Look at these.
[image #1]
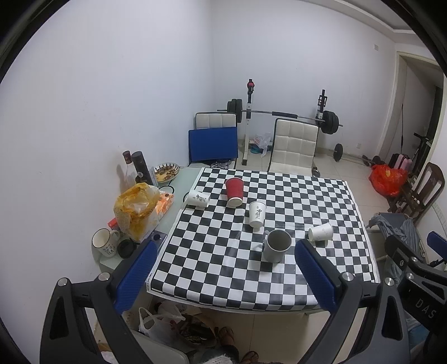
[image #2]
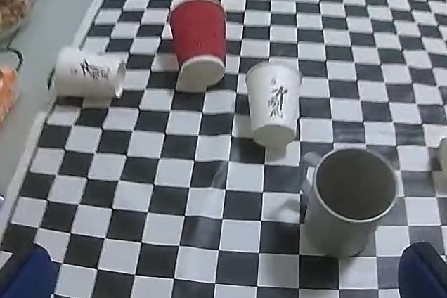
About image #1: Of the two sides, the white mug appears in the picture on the left.
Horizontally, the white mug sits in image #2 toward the right.
